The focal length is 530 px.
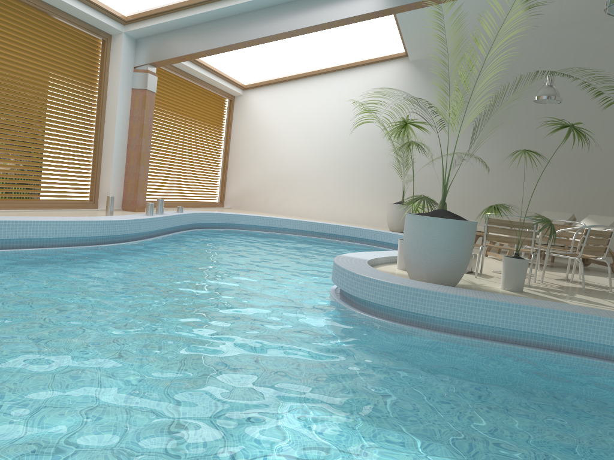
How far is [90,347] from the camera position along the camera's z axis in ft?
9.86

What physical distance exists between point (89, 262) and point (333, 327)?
2.99m

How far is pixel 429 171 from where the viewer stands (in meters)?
13.0

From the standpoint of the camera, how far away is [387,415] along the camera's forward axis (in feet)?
8.29

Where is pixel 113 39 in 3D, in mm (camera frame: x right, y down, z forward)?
(-3317, -3275, 9120)

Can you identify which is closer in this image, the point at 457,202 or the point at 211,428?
the point at 211,428

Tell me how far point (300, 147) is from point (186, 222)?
16.6ft

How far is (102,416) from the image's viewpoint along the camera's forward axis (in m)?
2.20

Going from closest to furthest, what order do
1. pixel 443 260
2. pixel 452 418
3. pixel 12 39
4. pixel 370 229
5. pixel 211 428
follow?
1. pixel 211 428
2. pixel 452 418
3. pixel 443 260
4. pixel 12 39
5. pixel 370 229

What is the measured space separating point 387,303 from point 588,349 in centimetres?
155

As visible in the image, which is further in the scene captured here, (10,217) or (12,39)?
(12,39)

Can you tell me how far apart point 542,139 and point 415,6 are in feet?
18.7

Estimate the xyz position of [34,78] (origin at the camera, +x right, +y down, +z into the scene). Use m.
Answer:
(-4.07, -2.26, 7.93)

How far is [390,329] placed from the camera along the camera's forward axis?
418 centimetres

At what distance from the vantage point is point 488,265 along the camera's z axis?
7366mm

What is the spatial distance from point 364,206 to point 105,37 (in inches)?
281

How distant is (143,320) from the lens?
3.67 meters

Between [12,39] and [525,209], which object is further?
[525,209]

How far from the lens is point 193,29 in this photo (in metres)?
9.13

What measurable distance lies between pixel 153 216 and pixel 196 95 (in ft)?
18.3

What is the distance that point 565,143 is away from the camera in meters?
12.2

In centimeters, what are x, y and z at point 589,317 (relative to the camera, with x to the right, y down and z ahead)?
(210, 65, 395)

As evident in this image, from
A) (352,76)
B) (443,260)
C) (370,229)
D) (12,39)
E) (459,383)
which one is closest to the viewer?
(459,383)
